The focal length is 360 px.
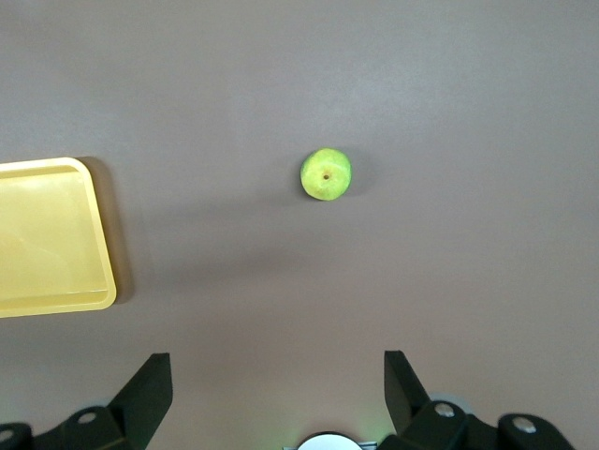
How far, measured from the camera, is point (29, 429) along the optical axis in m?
0.101

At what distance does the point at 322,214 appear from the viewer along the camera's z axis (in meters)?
0.605

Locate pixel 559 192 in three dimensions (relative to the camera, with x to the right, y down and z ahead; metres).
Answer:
(0.418, -0.055, 0.582)

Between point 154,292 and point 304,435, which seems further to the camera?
point 304,435

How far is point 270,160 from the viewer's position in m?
0.589

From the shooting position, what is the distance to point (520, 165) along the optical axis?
1.885 feet

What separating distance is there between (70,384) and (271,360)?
40.1cm

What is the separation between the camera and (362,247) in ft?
2.018

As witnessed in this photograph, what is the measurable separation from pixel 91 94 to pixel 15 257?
1.059 ft

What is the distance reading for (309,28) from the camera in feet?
1.779

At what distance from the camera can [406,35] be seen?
53.9 centimetres

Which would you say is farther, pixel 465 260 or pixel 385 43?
pixel 465 260

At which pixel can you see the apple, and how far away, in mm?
[326,174], 524 mm

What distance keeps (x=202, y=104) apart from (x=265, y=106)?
100mm

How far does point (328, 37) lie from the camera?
54.4 centimetres

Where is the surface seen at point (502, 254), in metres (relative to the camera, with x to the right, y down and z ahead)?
(0.339, 0.047, 0.609)

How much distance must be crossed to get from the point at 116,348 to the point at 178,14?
58.9cm

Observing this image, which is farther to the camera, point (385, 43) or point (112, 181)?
point (112, 181)
